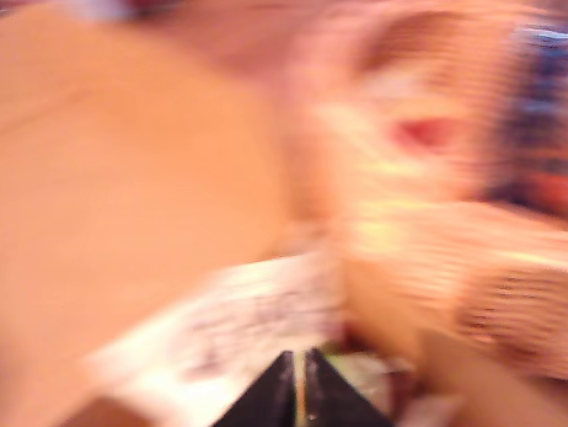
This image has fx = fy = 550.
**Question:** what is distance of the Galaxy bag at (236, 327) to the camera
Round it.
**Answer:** 10 inches

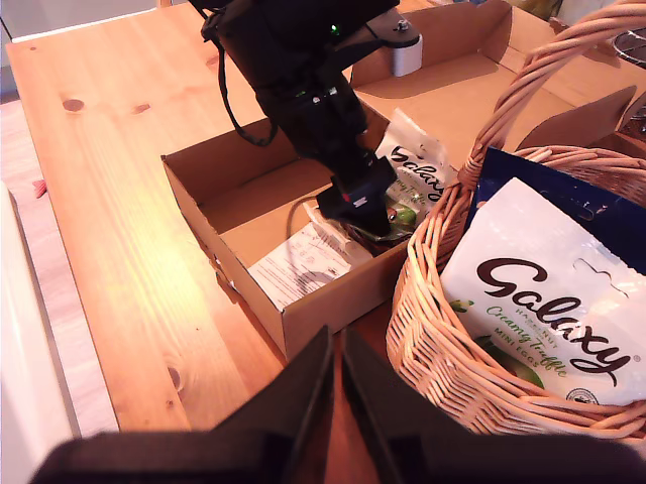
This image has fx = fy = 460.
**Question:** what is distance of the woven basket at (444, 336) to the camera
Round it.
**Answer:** 9 inches

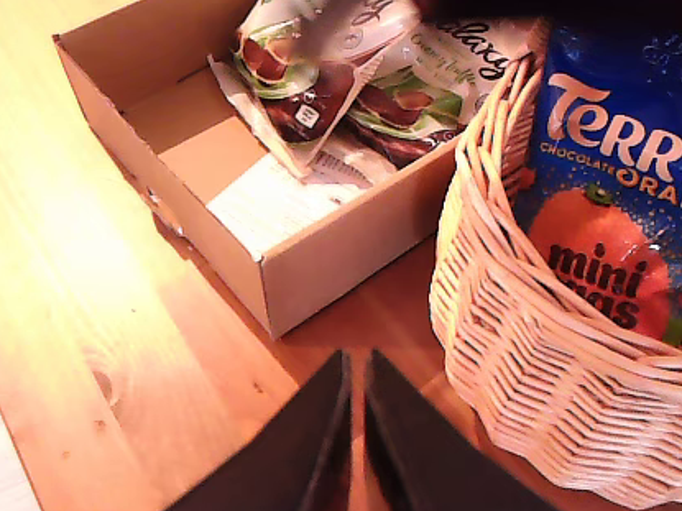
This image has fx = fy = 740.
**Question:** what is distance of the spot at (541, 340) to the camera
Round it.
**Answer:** 10 inches

